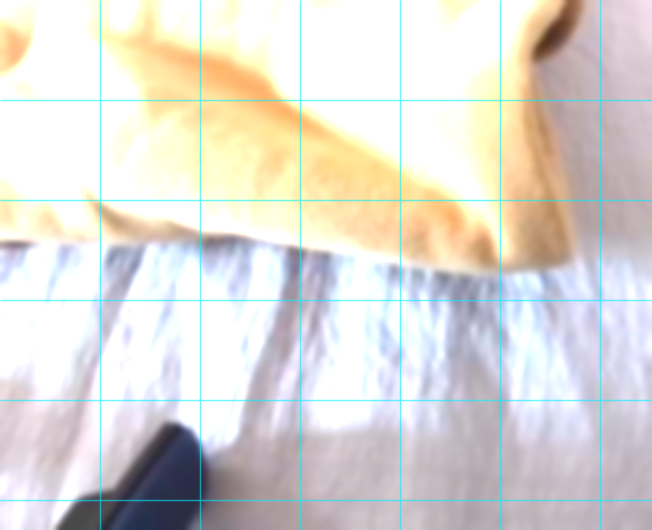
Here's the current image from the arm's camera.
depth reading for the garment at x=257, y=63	14.9 cm.
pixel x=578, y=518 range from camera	9.5 cm.
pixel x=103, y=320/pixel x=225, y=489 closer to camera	Pixel x=225, y=489.
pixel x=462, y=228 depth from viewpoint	11.1 cm.
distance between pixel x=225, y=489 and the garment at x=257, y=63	10.0 cm.
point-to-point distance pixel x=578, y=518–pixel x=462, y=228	5.8 cm.
